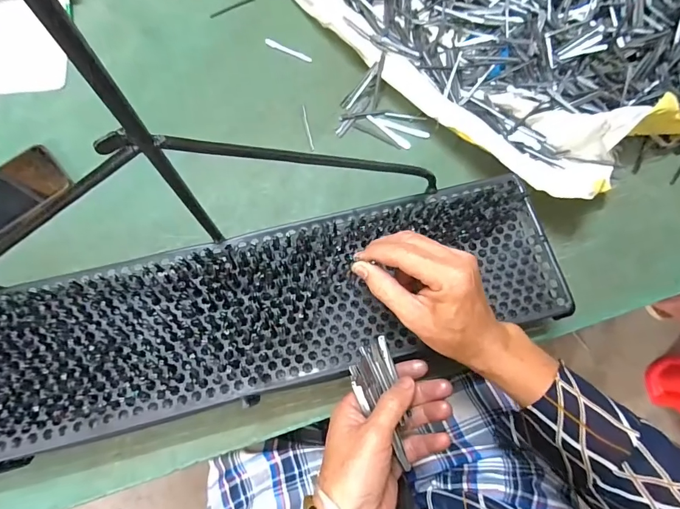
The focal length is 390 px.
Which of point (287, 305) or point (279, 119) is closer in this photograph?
point (287, 305)

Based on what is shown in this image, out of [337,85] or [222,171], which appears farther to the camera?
[337,85]

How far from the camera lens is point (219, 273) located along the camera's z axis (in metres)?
0.35

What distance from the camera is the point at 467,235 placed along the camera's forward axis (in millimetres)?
372

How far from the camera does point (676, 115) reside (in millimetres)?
426

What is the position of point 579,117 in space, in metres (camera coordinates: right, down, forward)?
(0.274, -0.157, 0.445)

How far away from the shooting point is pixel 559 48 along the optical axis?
1.613 ft

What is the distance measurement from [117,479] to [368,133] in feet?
1.47

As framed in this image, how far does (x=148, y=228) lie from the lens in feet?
1.50

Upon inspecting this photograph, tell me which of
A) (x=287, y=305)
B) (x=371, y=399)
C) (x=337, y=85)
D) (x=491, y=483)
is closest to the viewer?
(x=371, y=399)

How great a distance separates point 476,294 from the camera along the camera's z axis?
10.88 inches

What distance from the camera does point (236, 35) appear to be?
52.5 centimetres

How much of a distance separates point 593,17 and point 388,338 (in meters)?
0.48

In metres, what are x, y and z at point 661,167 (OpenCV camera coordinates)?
(0.396, -0.108, 0.479)

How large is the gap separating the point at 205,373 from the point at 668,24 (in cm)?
65.0

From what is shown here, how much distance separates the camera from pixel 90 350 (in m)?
0.33

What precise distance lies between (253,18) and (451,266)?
1.532 feet

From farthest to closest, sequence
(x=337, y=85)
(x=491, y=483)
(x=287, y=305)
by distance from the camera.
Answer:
(x=337, y=85) > (x=491, y=483) > (x=287, y=305)

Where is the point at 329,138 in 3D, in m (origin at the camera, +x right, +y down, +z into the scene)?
(-0.013, -0.141, 0.474)

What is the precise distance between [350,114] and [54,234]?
0.37 meters

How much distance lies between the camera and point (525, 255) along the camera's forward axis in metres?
0.37

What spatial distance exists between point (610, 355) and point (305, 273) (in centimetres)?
100.1

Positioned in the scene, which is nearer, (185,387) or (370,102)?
(185,387)
